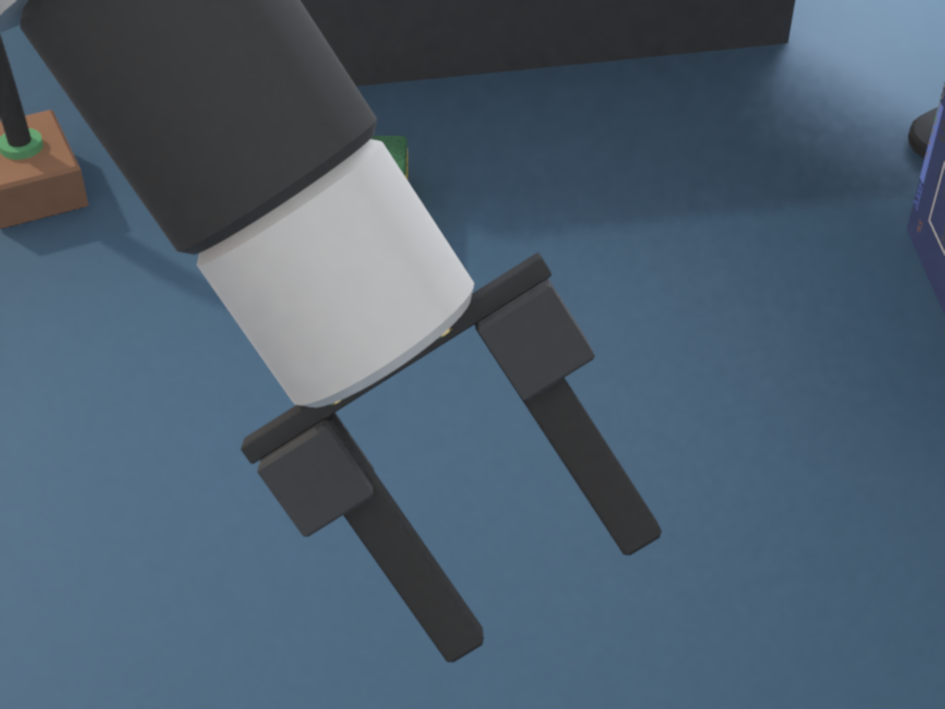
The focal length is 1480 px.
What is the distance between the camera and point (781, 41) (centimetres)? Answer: 97.8 centimetres
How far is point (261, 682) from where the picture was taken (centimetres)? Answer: 61.2 centimetres
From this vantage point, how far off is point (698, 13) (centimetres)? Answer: 95.1 centimetres
